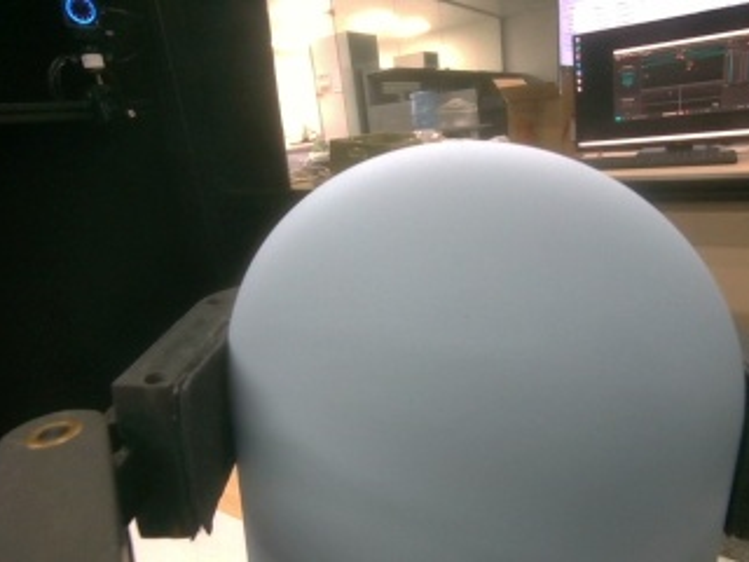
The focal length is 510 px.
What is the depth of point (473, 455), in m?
0.06
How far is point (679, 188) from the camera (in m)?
0.85
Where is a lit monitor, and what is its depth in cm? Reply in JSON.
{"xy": [689, 71], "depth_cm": 146.8}
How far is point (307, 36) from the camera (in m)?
4.56
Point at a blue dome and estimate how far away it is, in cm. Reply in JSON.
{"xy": [485, 352], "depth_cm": 6.4}
